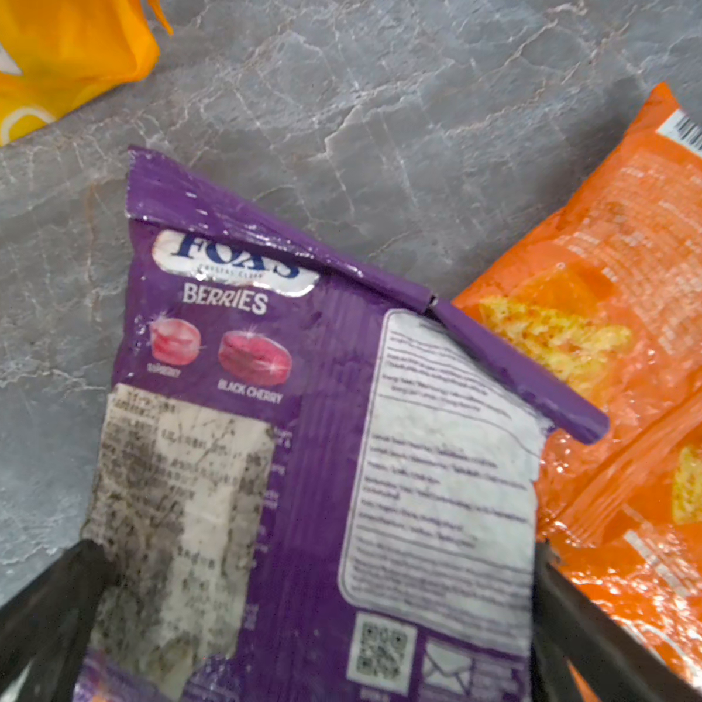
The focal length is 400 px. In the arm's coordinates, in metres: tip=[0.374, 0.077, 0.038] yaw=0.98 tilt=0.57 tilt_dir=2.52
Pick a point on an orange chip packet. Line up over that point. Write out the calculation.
Orange chip packet: pixel (692, 365)
Where the gripper would land: (291, 563)
Offset right in the picture ≈ 0.112 m
Offset up in the picture ≈ 0.044 m
Picture right, in the arm's axes = (cos(yaw), sin(yaw)) = (cos(0.98), sin(0.98)) = (0.557, 0.830)
Picture up, in the arm's axes = (-sin(yaw), cos(yaw)) = (-0.830, 0.557)
Move = offset right * picture right + offset up * picture up = 0.112 * (0.557, 0.830) + 0.044 * (-0.830, 0.557) = (0.026, 0.117) m
Target = tip + move = (0.374, 0.077) + (0.026, 0.117) = (0.400, 0.194) m
Distance to move = sqrt(0.026^2 + 0.117^2) = 0.120 m
Lined up before the move (within 0.02 m)? 0.120 >= 0.02, so no
